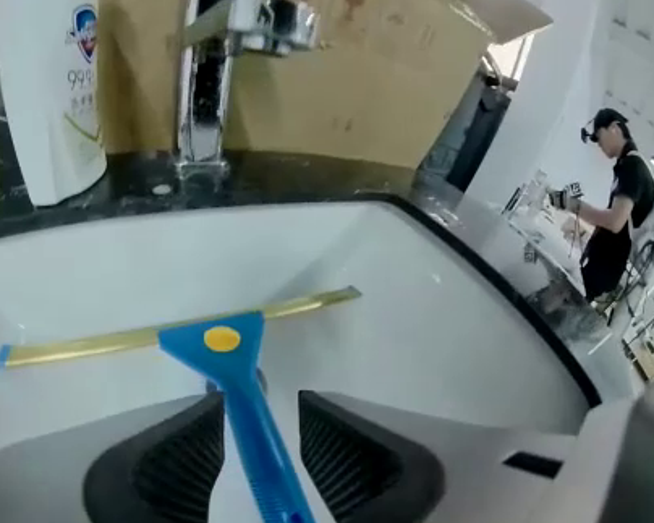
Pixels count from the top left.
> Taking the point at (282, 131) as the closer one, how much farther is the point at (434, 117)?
11.7 cm.
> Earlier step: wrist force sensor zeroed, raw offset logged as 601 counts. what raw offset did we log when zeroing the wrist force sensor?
The logged raw offset was 601 counts.
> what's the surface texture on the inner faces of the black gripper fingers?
Ridged, with parallel grooves
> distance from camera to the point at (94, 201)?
11.1 cm.
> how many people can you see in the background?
Just one
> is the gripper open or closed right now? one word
Open
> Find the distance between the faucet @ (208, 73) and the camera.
14.0 cm.
